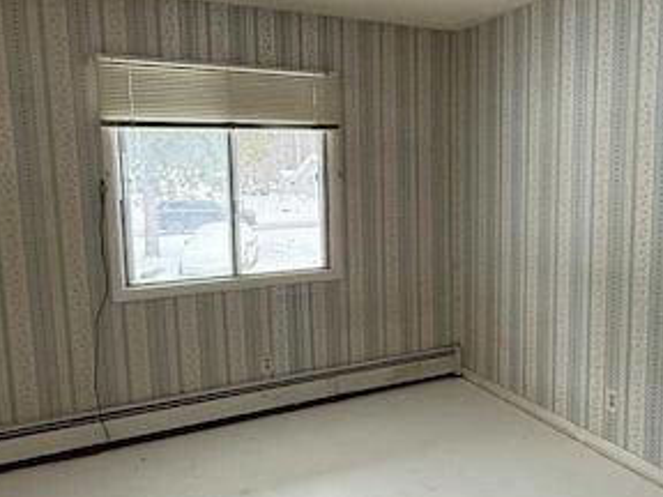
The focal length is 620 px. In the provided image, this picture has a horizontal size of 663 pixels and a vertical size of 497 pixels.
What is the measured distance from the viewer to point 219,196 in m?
3.44

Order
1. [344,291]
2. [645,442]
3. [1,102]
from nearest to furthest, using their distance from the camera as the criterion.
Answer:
1. [645,442]
2. [1,102]
3. [344,291]

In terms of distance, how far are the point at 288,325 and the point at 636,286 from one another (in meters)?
1.91

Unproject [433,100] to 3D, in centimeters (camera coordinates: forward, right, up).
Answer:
(374, 65, 92)

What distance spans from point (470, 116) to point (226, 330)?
6.07ft

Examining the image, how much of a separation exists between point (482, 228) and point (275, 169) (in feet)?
4.08

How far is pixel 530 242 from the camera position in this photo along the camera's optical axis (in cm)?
320

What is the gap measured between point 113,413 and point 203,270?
820mm

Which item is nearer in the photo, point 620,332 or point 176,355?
point 620,332

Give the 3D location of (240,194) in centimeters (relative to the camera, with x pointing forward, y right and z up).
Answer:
(346, -46, 30)

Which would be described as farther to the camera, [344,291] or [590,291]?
[344,291]

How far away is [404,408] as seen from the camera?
11.5 feet

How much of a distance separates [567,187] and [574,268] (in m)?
0.40

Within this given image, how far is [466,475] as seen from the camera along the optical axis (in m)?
2.70

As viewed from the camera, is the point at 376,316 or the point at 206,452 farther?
the point at 376,316

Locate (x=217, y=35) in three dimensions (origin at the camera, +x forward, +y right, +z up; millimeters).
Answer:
(3275, -557, 1093)

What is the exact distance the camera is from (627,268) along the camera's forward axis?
8.42 feet

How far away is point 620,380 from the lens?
265 cm

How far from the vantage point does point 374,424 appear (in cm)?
332

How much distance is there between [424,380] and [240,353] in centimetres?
117

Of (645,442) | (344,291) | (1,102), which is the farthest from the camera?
(344,291)

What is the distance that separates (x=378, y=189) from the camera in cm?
369

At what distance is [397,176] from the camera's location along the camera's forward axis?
3.72 metres
